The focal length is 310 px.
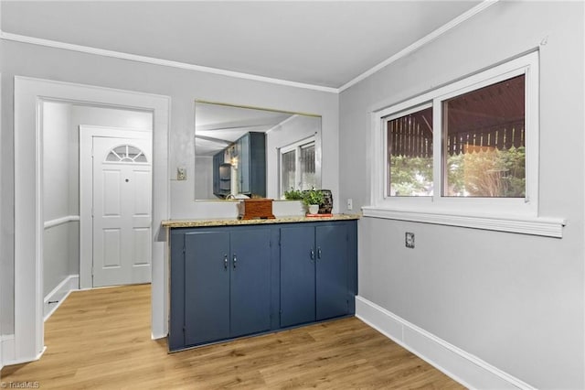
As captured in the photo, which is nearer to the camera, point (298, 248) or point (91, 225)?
point (298, 248)

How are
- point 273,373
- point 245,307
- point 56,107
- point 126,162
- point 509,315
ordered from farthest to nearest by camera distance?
point 126,162 → point 56,107 → point 245,307 → point 273,373 → point 509,315

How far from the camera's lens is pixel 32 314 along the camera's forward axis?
2346mm

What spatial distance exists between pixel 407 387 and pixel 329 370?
20.4 inches

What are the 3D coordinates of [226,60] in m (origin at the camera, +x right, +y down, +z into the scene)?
(-0.58, -1.18, 2.73)

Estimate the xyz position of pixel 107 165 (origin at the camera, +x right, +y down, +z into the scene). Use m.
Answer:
(-2.40, -0.39, 4.02)

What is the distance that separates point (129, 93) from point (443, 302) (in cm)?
299

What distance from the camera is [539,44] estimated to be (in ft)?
5.48

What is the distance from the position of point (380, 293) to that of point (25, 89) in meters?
3.35

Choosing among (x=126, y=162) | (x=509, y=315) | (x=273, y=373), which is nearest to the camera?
(x=509, y=315)

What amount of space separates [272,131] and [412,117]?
1338mm

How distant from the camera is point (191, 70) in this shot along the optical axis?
112 inches

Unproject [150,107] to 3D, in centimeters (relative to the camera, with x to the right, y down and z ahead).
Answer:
(-122, -75, 267)

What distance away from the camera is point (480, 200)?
6.79 ft

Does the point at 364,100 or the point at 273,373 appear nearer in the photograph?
the point at 273,373

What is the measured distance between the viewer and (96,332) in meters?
2.77

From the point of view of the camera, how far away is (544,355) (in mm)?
1670

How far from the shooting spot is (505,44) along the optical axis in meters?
1.84

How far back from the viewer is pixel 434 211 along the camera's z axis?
92.5 inches

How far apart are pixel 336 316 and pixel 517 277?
1698 mm

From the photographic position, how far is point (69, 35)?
230 centimetres

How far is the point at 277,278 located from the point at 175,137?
1.56 metres
